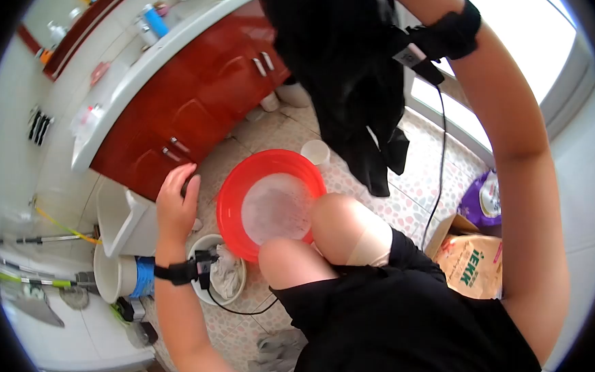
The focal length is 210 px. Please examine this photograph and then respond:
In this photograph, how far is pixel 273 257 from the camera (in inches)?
19.92

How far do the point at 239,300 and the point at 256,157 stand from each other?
2.297 ft

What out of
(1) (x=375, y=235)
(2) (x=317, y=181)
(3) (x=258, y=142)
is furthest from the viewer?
(3) (x=258, y=142)

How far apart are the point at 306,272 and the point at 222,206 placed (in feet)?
1.924

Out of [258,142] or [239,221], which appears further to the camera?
[258,142]

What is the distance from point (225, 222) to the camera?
0.890 metres

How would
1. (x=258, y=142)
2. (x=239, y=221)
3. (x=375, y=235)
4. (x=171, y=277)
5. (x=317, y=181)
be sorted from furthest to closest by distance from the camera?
(x=258, y=142) → (x=239, y=221) → (x=317, y=181) → (x=375, y=235) → (x=171, y=277)

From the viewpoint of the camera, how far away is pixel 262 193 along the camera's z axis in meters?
1.010

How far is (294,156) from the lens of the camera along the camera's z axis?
0.845 metres

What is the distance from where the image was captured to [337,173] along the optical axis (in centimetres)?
99.9

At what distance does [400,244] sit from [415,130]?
0.766 m

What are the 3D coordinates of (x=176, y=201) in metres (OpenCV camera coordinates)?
(-0.194, 0.025, 0.296)

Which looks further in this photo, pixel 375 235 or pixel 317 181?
pixel 317 181

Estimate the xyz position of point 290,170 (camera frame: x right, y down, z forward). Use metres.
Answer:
(-0.027, -0.066, 0.868)

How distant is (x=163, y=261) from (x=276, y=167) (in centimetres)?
64.7

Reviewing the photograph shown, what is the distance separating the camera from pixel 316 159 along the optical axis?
3.170 feet

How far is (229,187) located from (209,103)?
389mm

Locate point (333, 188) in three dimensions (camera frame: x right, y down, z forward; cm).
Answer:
(17.0, 1.0, 99.0)

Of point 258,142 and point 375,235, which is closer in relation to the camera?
point 375,235

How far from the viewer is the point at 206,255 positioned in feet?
1.052

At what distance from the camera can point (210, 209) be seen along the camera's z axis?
1.119 metres

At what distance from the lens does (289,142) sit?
1.159m

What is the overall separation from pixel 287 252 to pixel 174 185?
318 mm
